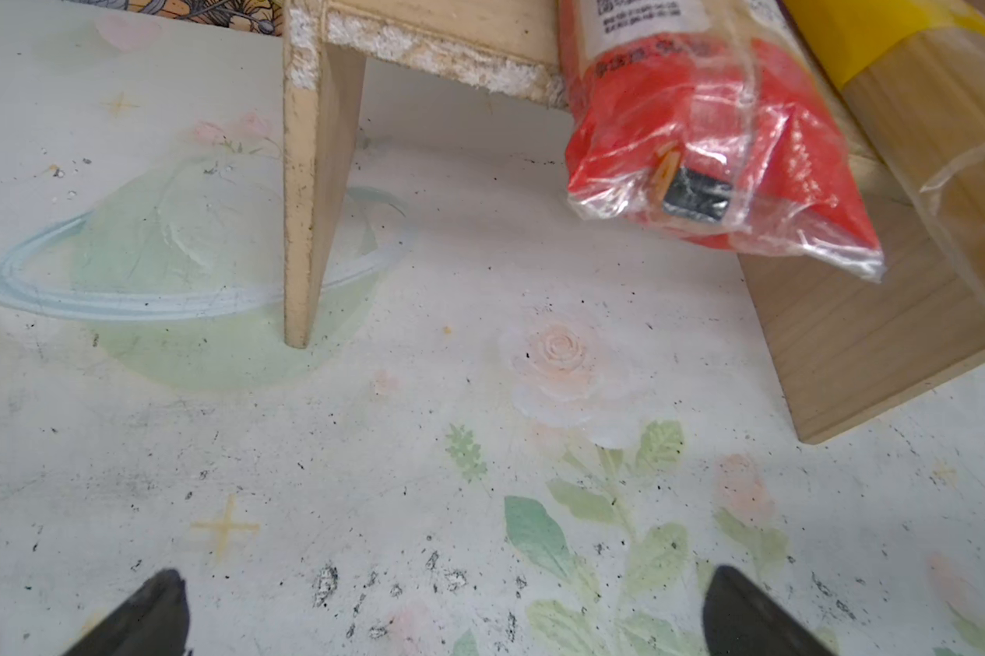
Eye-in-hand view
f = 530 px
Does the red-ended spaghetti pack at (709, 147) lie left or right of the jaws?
Right.
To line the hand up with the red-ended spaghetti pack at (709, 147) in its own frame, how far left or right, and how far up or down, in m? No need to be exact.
Right 0.07 meters, up 0.06 meters.
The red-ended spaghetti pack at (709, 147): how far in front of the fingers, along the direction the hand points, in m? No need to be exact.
0.07 meters.
